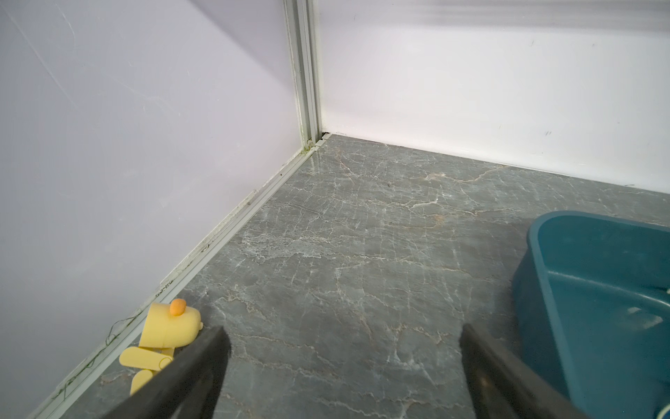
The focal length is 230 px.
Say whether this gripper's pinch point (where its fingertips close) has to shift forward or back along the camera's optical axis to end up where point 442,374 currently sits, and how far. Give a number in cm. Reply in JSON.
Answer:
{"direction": "forward", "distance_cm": 8.0}

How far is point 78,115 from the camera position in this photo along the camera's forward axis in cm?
18.4

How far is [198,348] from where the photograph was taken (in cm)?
7.8

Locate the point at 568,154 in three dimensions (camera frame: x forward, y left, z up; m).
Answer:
(0.360, -0.351, 0.074)

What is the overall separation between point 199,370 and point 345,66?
448 mm

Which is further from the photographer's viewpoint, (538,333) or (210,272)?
(210,272)

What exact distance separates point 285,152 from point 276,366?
34.2cm

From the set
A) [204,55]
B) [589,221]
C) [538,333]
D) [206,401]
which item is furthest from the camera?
[204,55]

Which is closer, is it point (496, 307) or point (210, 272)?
point (496, 307)

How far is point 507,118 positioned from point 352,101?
0.844 ft

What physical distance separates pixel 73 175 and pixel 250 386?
21.0cm

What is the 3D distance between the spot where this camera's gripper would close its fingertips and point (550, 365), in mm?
130

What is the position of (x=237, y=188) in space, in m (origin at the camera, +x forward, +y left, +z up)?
(0.353, 0.153, 0.025)

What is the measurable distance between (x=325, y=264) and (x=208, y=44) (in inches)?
10.50

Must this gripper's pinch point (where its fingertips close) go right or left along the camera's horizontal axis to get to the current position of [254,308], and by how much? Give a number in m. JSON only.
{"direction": "left", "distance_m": 0.077}

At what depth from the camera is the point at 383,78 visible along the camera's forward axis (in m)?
0.405

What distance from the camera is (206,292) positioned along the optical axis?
23.1 cm

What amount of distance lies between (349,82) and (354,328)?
387 millimetres

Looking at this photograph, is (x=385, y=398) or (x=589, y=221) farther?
(x=589, y=221)

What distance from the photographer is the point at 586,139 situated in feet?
1.121

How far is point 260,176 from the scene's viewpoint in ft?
1.301

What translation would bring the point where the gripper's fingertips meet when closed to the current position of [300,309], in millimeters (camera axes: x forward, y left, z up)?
(121, 35, -37)

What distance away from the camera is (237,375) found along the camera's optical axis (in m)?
0.180

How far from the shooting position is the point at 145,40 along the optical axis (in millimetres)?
212

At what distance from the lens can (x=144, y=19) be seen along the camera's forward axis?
0.209m

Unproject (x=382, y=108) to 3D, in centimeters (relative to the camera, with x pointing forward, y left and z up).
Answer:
(43.4, -8.0, 16.8)

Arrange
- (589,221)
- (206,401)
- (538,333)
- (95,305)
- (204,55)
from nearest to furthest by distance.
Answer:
(206,401) < (538,333) < (589,221) < (95,305) < (204,55)
